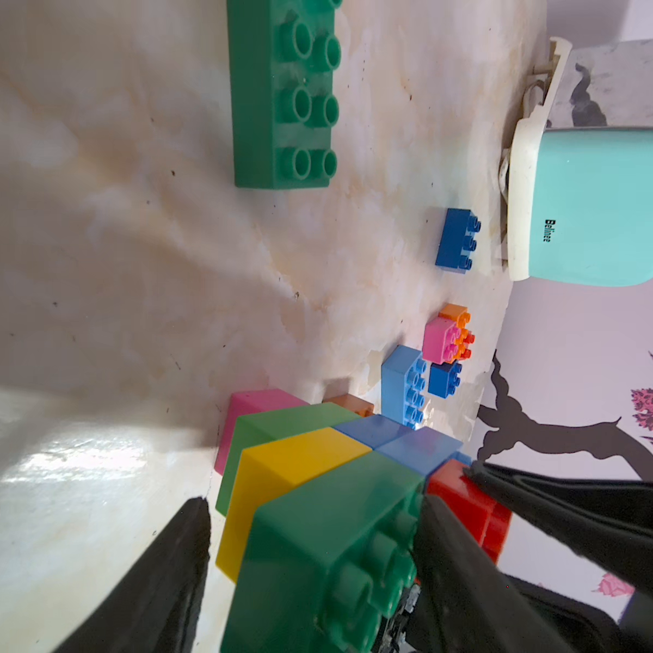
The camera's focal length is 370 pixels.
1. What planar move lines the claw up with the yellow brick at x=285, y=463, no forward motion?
Left by 0.6 centimeters; up by 1.3 centimeters.
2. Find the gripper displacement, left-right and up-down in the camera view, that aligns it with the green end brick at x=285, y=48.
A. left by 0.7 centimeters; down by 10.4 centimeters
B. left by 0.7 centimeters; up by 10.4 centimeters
B
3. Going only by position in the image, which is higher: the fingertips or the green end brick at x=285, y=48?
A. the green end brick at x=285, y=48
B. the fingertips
A
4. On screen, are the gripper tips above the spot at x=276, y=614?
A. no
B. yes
B
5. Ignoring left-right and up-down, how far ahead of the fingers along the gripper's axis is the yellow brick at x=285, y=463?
0.6 centimeters.
